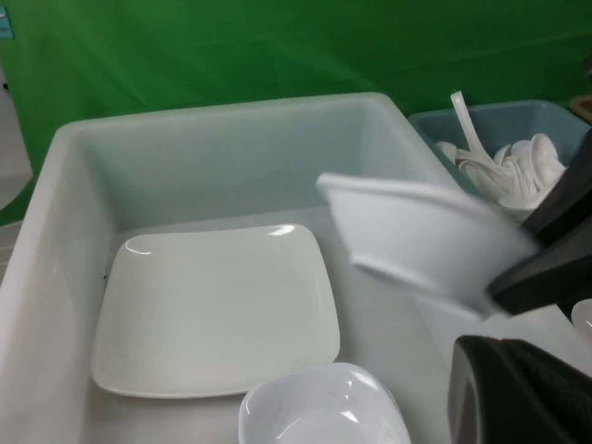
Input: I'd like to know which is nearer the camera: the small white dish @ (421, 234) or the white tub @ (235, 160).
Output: The small white dish is closer to the camera.
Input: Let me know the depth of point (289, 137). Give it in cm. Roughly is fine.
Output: Point (289, 137) sits about 72cm away.
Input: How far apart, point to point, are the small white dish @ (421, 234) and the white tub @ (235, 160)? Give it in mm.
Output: Approximately 497mm.
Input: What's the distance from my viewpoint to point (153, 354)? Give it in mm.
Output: It's 553mm away.
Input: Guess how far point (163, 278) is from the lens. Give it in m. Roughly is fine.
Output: Its depth is about 0.64m.
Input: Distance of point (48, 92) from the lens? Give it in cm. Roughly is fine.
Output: I'd say 69cm.
